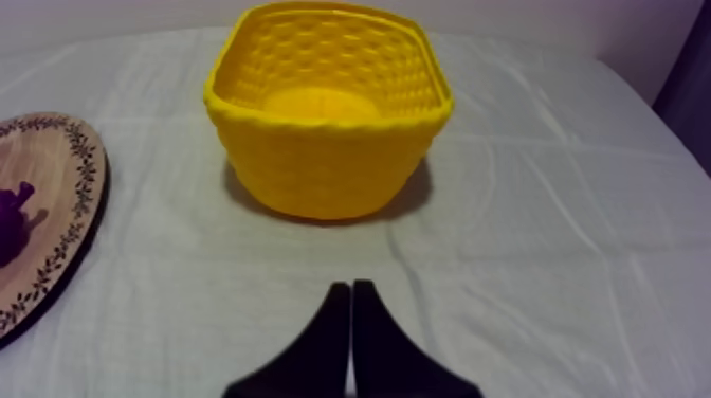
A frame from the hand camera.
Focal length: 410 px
Q: Is the spot at (441, 216) in excess of 0.7 meters from the lens? (Y/N)
A: N
Q: Is the camera closer to the spot at (522, 198) than to the spot at (41, 341)? (Y/N)
A: N
Q: How far off is the spot at (699, 210) from whoever took this picture?
A: Approx. 0.442 meters
Q: Can you tell how far the spot at (631, 230) is from the camera?
A: Approx. 0.389 meters
Q: dist the spot at (699, 210) to the spot at (631, 230)?
A: Approx. 0.185 meters
Q: Camera distance of the spot at (625, 256)?
A: Approx. 0.361 meters
Q: The spot at (415, 256) — depth?
A: Approx. 0.327 meters
